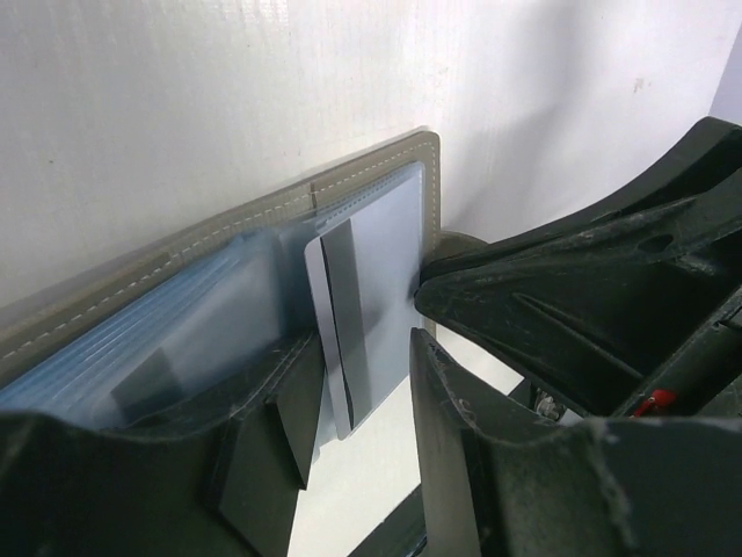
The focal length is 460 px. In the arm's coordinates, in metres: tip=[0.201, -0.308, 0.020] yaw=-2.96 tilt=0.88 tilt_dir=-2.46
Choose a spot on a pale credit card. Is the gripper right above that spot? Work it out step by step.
Pale credit card: pixel (373, 279)
Where the gripper would land: (351, 325)
Offset right in the picture: about 0.013 m
Offset up in the picture: about 0.013 m
Picture right, in the arm's axes = (cos(yaw), sin(yaw)) = (cos(-2.96), sin(-2.96)) = (-0.984, -0.181)
Picture up, in the arm's axes = (-sin(yaw), cos(yaw)) = (0.181, -0.984)
Move = offset right * picture right + offset up * picture up = 0.013 * (-0.984, -0.181) + 0.013 * (0.181, -0.984) = (-0.010, -0.015) m
Goal = tip + move = (0.201, -0.308) + (-0.010, -0.015) = (0.191, -0.323) m
Distance to move = sqrt((-0.010)^2 + (-0.015)^2) = 0.018 m
Lined up (within 0.02 m)? 0.018 < 0.02, so yes
